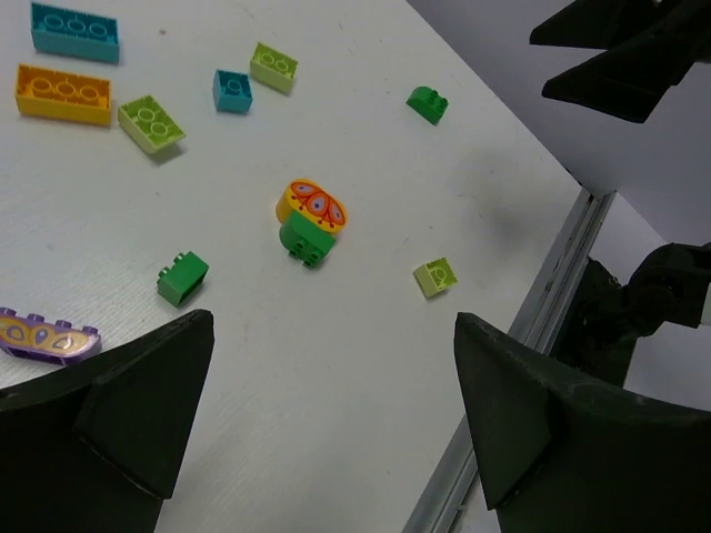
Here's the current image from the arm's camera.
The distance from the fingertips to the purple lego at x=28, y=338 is 0.224 m.
